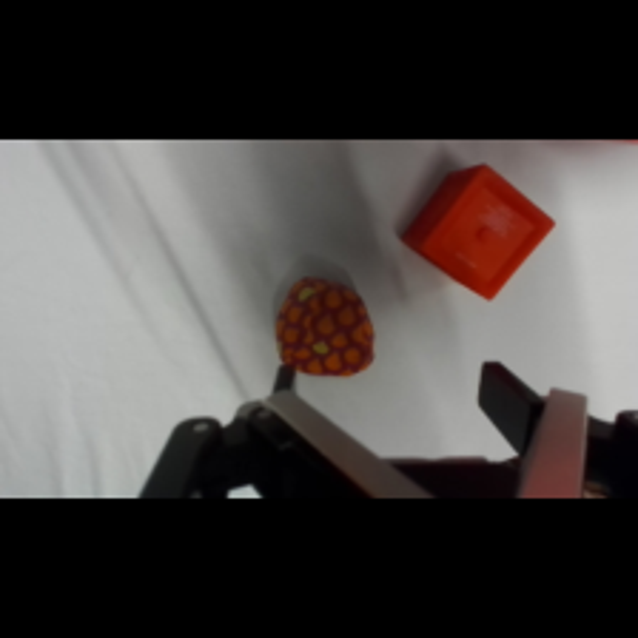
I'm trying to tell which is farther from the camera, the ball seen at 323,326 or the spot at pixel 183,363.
the spot at pixel 183,363
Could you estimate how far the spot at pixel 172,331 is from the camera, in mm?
262 mm
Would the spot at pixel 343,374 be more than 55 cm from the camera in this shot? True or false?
false
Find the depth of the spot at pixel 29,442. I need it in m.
0.289 m
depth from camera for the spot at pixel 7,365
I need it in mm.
268 mm
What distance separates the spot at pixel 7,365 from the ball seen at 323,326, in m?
0.253 m
